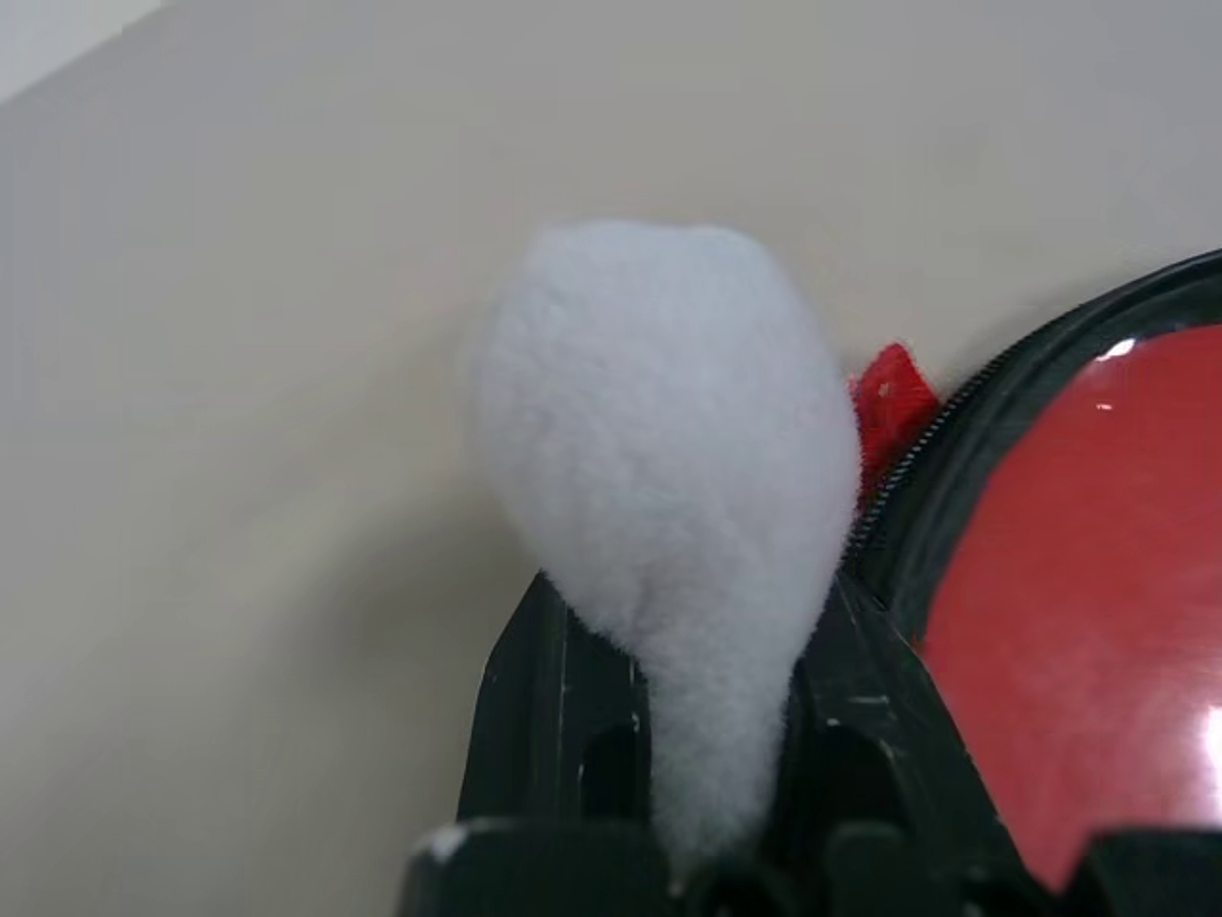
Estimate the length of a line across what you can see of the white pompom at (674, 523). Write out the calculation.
True size ≈ 3.1 cm
Edge pixels: (552, 582), (857, 436)
Size in pixels = √((857 - 552)² + (582 - 436)²) = 338 px
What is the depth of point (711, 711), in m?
0.063
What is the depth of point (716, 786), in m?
0.063
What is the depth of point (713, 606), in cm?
6.2
